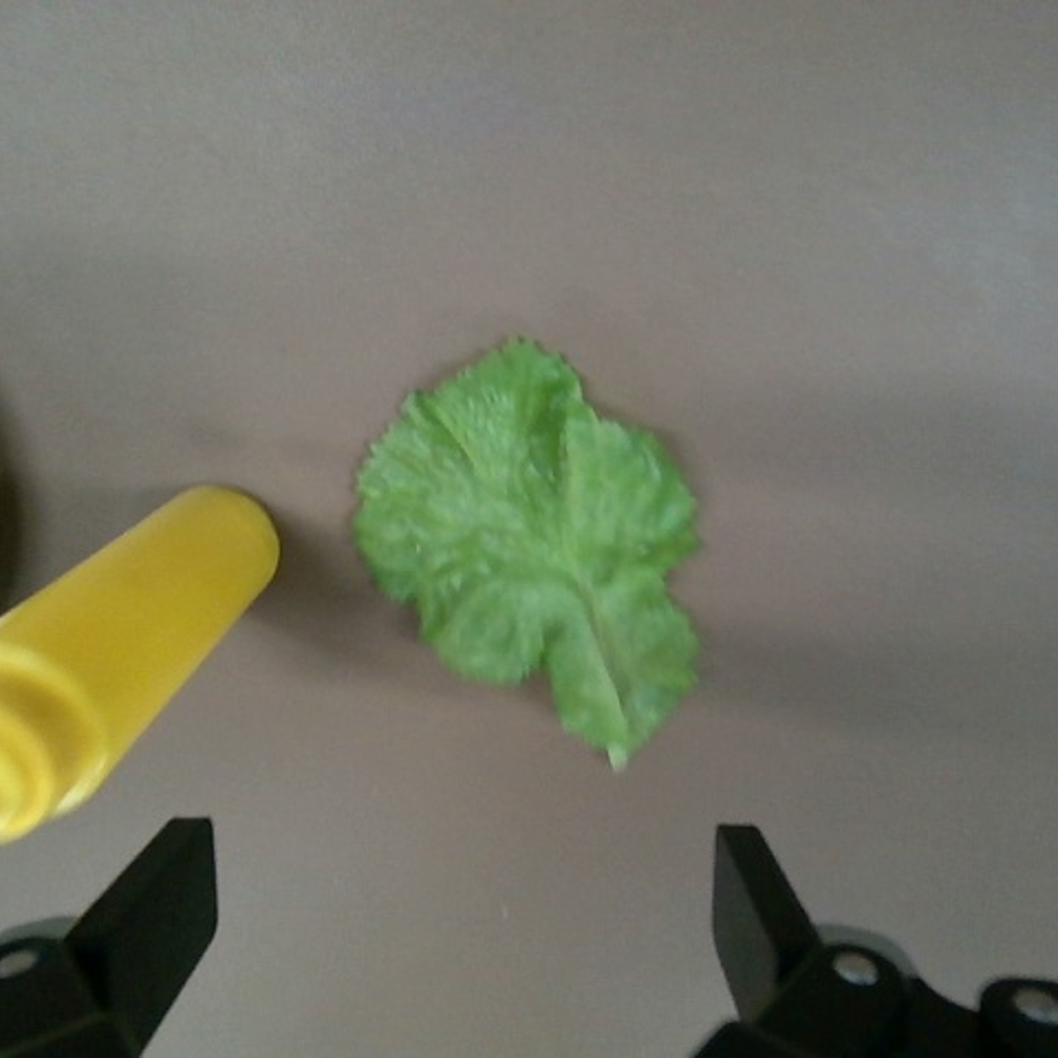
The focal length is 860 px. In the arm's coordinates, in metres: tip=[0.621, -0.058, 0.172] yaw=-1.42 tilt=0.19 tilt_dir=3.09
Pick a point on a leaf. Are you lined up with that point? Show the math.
Leaf: at (530, 519)
Spot straight below the gripper: (509, 568)
Gap right in the image ≈ 0.007 m
Gap up in the image ≈ 0.018 m
Image right, in the arm's axes = (cos(yaw), sin(yaw)) = (cos(-1.42), sin(-1.42)) = (0.150, -0.989)
Image up, in the arm's axes = (-sin(yaw), cos(yaw)) = (0.989, 0.150)
Move = gap right × image right + gap up × image up = 0.007 × (0.150, -0.989) + 0.018 × (0.989, 0.150) = (0.019, -0.004) m
Target = tip + move = (0.621, -0.058) + (0.019, -0.004) = (0.640, -0.062) m
Length of the move = √(0.019² + (-0.004)²) = 0.019 m
Lined up (within 0.02 m)? 0.019 < 0.02, so yes
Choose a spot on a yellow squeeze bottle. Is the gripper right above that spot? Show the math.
Yellow squeeze bottle: at (16, 726)
Spot straight below the gripper: (509, 568)
Gap right in the image ≈ -0.102 m
Gap up in the image ≈ 0.012 m, after correcting for the viewing angle (in raw pixels, the point is below the landing spot)
Image right, in the arm's axes = (cos(yaw), sin(yaw)) = (cos(-1.42), sin(-1.42)) = (0.150, -0.989)
Image up, in the arm's axes = (-sin(yaw), cos(yaw)) = (0.989, 0.150)
Move = gap right × image right + gap up × image up = -0.102 × (0.150, -0.989) + 0.012 × (0.989, 0.150) = (-0.003, 0.103) m
Target = tip + move = (0.621, -0.058) + (-0.003, 0.103) = (0.618, 0.045) m
Length of the move = √((-0.003)² + 0.103²) = 0.103 m
Lined up (within 0.02 m)? 0.103 ≥ 0.02, so no
